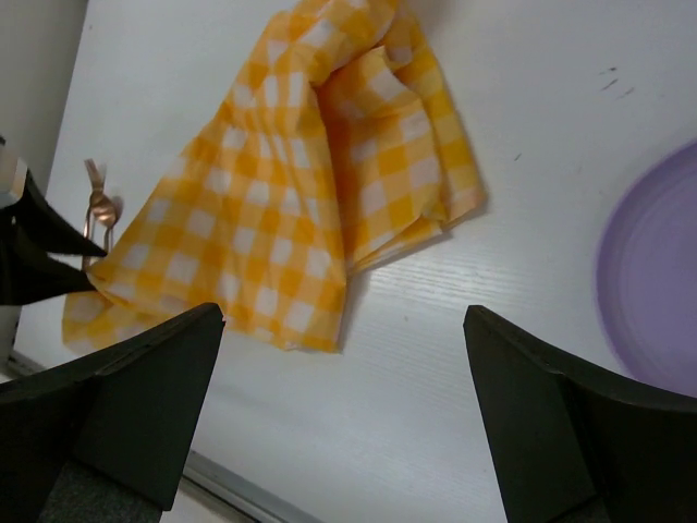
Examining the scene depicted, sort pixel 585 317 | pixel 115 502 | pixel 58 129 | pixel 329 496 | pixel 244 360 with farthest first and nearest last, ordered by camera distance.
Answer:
pixel 58 129 > pixel 244 360 > pixel 329 496 > pixel 585 317 > pixel 115 502

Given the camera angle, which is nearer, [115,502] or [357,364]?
[115,502]

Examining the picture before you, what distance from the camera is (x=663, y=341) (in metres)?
0.276

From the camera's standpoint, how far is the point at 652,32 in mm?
301

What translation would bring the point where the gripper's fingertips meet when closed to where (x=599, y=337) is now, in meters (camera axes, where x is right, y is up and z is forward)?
(0.174, -0.036, 0.146)

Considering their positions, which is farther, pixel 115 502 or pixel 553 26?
pixel 553 26

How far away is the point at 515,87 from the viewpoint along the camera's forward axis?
34.4 centimetres

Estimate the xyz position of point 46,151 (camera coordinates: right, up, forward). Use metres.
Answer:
(-0.556, 0.190, 0.753)

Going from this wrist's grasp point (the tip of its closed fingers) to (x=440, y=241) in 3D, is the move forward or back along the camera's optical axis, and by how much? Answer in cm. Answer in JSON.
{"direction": "forward", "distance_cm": 21.0}

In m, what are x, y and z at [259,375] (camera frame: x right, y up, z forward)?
(-0.101, -0.120, 0.438)

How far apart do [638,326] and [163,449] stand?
0.296m

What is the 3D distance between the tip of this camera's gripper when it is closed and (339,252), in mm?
236

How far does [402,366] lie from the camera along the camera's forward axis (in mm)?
362

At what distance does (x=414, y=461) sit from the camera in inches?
13.72

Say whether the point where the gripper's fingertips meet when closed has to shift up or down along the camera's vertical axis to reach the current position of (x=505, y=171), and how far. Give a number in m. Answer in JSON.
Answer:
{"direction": "up", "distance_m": 0.088}

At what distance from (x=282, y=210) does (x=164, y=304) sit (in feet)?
0.485

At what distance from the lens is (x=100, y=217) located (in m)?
0.596

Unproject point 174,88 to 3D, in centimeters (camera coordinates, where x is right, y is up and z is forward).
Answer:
(-24.7, 22.8, 57.1)

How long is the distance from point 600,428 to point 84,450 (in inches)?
3.48

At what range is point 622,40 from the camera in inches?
12.22

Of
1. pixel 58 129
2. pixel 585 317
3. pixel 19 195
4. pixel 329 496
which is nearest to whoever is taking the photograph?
pixel 585 317

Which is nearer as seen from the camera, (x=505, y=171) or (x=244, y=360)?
(x=505, y=171)

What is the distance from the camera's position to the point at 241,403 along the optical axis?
44.6cm

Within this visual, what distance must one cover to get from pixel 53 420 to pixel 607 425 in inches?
3.44

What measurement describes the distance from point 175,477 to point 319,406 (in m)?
0.294

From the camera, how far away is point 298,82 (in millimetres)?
338

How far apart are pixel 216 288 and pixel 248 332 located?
0.058 m
